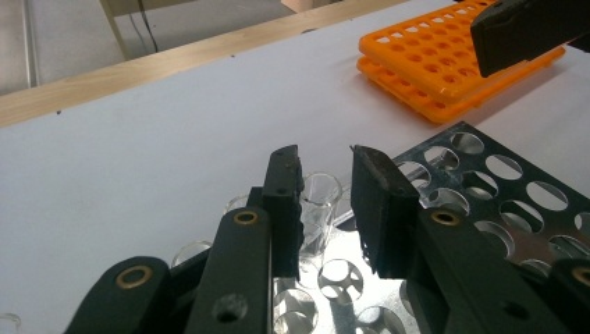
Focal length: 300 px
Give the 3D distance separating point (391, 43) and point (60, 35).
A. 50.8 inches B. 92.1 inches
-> B
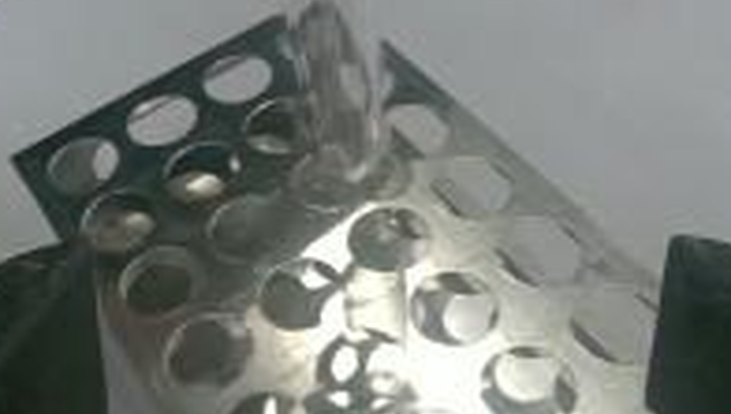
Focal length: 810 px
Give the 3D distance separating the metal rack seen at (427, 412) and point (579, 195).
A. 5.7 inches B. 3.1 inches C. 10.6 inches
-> A
